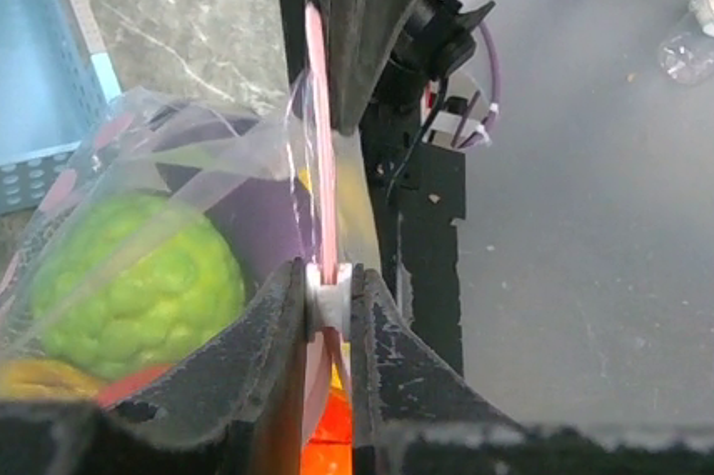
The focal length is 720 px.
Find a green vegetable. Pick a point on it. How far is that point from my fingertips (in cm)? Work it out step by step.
Where the fingertips would meet: at (333, 279), depth ≈ 14.9 cm
Green vegetable: at (137, 324), depth ≈ 23.5 cm
Ahead = object depth - fingertip depth = 23.5 - 14.9 = 8.6 cm
Right of the fingertips ≈ -6.8 cm
Down from the fingertips ≈ 2.5 cm
Distance = sqrt(ahead^2 + right^2 + down^2) = sqrt(8.6^2 + (-6.8)^2 + 2.5^2) = 11.2 cm
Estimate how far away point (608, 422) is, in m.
0.57
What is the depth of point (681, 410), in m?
0.60
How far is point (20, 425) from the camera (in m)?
0.03
